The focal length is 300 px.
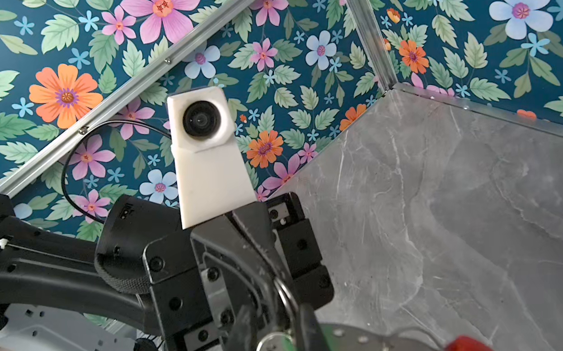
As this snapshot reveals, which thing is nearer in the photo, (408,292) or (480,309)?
(480,309)

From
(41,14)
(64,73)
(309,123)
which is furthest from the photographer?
(309,123)

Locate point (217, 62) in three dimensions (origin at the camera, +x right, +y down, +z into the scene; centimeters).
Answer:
(-14.4, -24.3, 66.6)

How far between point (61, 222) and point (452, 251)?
77.0cm

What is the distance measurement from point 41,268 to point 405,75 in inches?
32.07

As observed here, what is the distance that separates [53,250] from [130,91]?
1.318 feet

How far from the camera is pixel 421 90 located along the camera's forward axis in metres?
0.741

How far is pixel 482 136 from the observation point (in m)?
0.561

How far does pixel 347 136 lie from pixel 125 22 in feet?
1.793

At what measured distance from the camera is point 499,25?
487mm

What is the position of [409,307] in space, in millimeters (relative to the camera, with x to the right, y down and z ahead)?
(179, 173, 453)

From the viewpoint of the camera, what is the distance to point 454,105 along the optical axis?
0.646m

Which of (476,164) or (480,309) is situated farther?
(476,164)

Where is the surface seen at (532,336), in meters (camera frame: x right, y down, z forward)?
(0.281, 0.168, 0.367)

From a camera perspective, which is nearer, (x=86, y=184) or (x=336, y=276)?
(x=336, y=276)

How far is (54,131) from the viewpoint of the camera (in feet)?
1.965

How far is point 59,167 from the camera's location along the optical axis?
63.1 cm

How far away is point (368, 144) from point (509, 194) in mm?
293

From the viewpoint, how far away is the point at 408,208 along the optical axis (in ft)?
1.807

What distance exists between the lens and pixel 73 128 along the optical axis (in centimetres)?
58.9

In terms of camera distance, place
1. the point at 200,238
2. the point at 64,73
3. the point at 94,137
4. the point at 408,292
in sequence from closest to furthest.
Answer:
the point at 200,238, the point at 408,292, the point at 64,73, the point at 94,137

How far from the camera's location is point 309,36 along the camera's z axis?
28.51 inches

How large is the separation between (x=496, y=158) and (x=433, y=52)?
25.5cm
